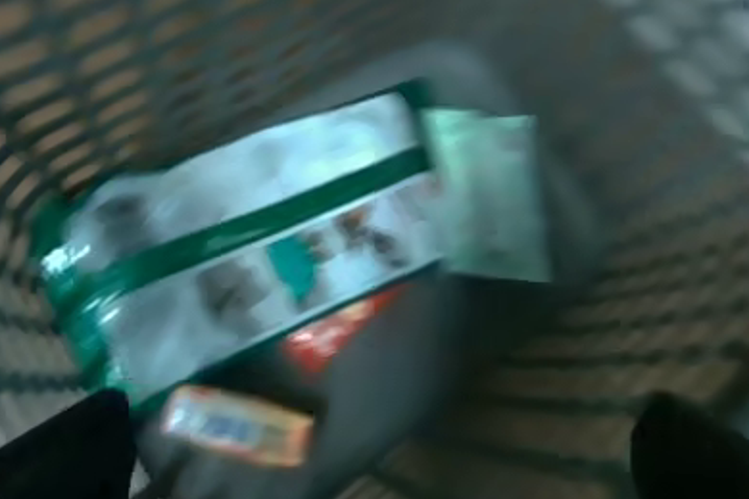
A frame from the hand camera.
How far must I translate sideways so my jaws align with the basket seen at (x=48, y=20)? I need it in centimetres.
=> left 13 cm
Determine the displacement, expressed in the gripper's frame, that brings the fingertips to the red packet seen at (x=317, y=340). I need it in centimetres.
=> left 4 cm, then down 18 cm, then forward 25 cm
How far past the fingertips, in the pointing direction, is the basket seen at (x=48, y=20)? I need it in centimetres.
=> 18 cm
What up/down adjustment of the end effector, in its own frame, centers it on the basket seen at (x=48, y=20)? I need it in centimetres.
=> up 3 cm
